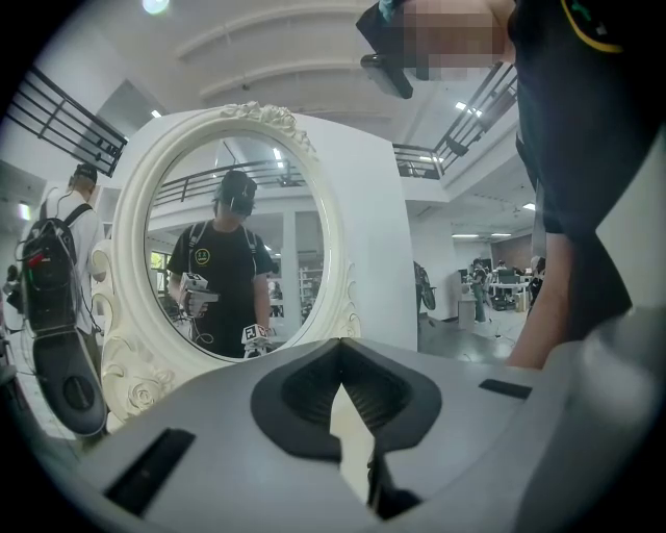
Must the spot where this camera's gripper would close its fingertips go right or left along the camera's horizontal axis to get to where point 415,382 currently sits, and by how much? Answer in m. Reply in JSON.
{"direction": "right", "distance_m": 0.023}

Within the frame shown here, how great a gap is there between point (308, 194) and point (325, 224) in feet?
0.38

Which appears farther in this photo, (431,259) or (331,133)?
(431,259)

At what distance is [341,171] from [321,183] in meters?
0.46

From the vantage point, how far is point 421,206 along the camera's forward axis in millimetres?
2950

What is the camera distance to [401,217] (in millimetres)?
874

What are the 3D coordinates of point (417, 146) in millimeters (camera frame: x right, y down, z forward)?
(1964, -2806, 2955)

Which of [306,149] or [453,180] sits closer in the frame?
[306,149]

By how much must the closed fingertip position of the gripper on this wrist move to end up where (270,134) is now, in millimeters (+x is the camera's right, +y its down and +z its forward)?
(-190, -419, 241)

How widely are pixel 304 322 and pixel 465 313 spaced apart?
3637 mm

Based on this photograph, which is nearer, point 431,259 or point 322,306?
point 322,306

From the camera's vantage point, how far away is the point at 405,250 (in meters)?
0.85

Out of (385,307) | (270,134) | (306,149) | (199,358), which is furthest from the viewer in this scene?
(385,307)

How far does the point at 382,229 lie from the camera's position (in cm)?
84.1

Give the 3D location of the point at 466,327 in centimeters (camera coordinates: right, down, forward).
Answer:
(269.7, 129.1, 253.8)

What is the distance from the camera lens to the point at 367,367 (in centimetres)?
7.6

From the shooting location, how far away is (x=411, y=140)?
311.4 cm

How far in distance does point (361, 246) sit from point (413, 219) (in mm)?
3462

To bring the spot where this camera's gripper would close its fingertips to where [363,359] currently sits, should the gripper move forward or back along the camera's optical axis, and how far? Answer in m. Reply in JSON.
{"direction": "back", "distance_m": 0.029}

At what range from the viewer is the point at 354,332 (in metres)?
0.50

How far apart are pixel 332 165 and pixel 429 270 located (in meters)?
3.58

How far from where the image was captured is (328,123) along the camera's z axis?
0.91 m

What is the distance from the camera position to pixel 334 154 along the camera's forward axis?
85.6 cm

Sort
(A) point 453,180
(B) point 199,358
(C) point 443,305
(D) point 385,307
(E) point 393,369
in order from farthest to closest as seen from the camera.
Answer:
(C) point 443,305
(A) point 453,180
(D) point 385,307
(B) point 199,358
(E) point 393,369

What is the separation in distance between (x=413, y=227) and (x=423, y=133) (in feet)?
7.67

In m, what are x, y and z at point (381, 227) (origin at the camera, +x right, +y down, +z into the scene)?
(0.258, -0.206, 0.842)

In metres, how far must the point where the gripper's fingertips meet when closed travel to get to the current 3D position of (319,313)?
0.34
